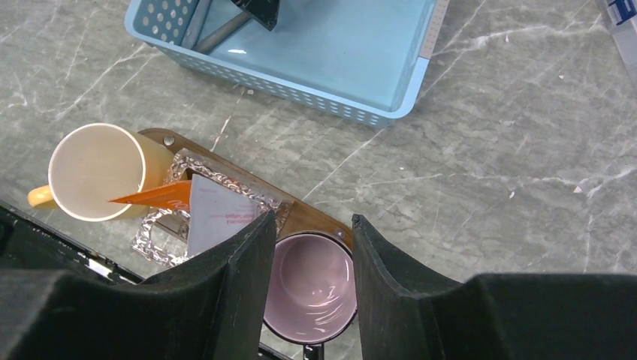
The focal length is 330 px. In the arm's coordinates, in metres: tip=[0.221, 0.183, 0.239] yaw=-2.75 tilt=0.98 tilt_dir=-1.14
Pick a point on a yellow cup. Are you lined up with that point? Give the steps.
Yellow cup: pixel (94, 172)
Spot straight below the gripper: (333, 216)
Error right in the image: about -0.215 m
Error up in the image: about 0.041 m
Image right, in the arm's axes = (cos(yaw), sin(yaw)) = (cos(-2.75), sin(-2.75)) = (-0.924, -0.382)
Image up, in the arm's axes = (-sin(yaw), cos(yaw)) = (0.382, -0.924)
Move = error right * image right + error up * image up = -0.215 * (-0.924, -0.382) + 0.041 * (0.382, -0.924) = (0.214, 0.044) m
New position = tip + move = (0.221, 0.183) + (0.214, 0.044) = (0.435, 0.227) m
Length of the move = sqrt(0.214^2 + 0.044^2) = 0.218 m
Lined up (within 0.02 m)? 0.218 >= 0.02, so no
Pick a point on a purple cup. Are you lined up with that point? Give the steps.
Purple cup: pixel (312, 289)
Spot straight below the gripper: (333, 216)
Error right in the image: about -0.021 m
Error up in the image: about -0.076 m
Image right, in the arm's axes = (cos(yaw), sin(yaw)) = (cos(-2.75), sin(-2.75)) = (-0.924, -0.382)
Image up, in the arm's axes = (-sin(yaw), cos(yaw)) = (0.382, -0.924)
Move = error right * image right + error up * image up = -0.021 * (-0.924, -0.382) + (-0.076) * (0.382, -0.924) = (-0.010, 0.078) m
New position = tip + move = (0.221, 0.183) + (-0.010, 0.078) = (0.211, 0.261) m
Length of the move = sqrt((-0.010)^2 + 0.078^2) = 0.079 m
Lined up (within 0.02 m)? 0.079 >= 0.02, so no
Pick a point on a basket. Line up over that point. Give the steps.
Basket: pixel (300, 52)
Spot straight below the gripper: (333, 216)
Error right in the image: about -0.038 m
Error up in the image: about 0.196 m
Image right, in the arm's axes = (cos(yaw), sin(yaw)) = (cos(-2.75), sin(-2.75)) = (-0.924, -0.382)
Image up, in the arm's axes = (-sin(yaw), cos(yaw)) = (0.382, -0.924)
Move = error right * image right + error up * image up = -0.038 * (-0.924, -0.382) + 0.196 * (0.382, -0.924) = (0.110, -0.167) m
New position = tip + move = (0.221, 0.183) + (0.110, -0.167) = (0.331, 0.016) m
Length of the move = sqrt(0.110^2 + (-0.167)^2) = 0.200 m
Lined up to begin with (within 0.02 m)? 0.200 >= 0.02, so no
